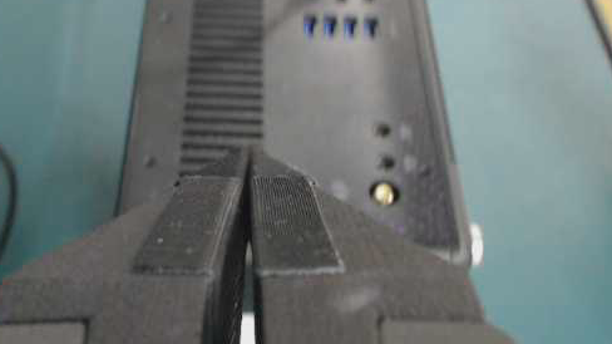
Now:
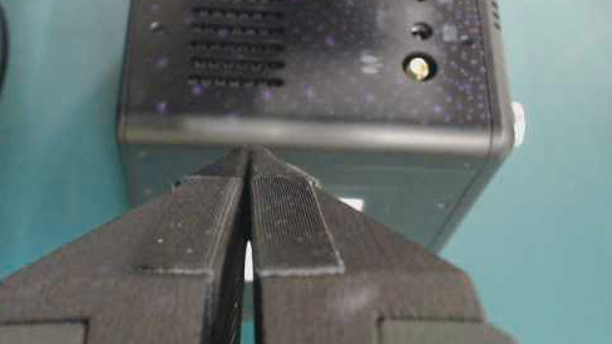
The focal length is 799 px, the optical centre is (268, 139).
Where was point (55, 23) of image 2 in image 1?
[51, 172]
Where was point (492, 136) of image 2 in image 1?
[451, 254]
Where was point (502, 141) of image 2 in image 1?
[461, 259]
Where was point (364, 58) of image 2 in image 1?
[334, 186]
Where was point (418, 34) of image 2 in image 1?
[382, 166]
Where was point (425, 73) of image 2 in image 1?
[389, 199]
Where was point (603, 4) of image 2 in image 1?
[563, 150]
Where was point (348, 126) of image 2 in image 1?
hidden
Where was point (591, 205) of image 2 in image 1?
[565, 338]
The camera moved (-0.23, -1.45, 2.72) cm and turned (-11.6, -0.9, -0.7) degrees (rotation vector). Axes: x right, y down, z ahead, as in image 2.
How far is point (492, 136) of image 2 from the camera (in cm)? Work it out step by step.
Match in image 1: (451, 254)
Lens distortion: small
Without the rotation = (451, 254) rotated by (11.6, 0.9, 0.7) degrees = (462, 94)
Parallax in y = 94 − 136 = -42 px
Pixels from centre = 94 − 139 = -45 px
Depth = (focal length × move down − pixels from centre × move ahead) ÷ parallax = (799 × (-1.45) − (-45) × 2.72) ÷ (-42) = (-1158.55 − (-122.4)) ÷ (-42) = -1036.15 ÷ (-42) = 24.7 cm
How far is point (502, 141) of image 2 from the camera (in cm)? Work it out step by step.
Match in image 1: (461, 259)
Lens distortion: small
Without the rotation = (461, 259) rotated by (11.6, 0.9, 0.7) degrees = (472, 99)
Parallax in y = 99 − 141 = -42 px
Pixels from centre = 99 − 139 = -40 px
Depth = (focal length × move down − pixels from centre × move ahead) ÷ parallax = (799 × (-1.45) − (-40) × 2.72) ÷ (-42) = (-1158.55 − (-108.8)) ÷ (-42) = -1049.75 ÷ (-42) = 25.0 cm
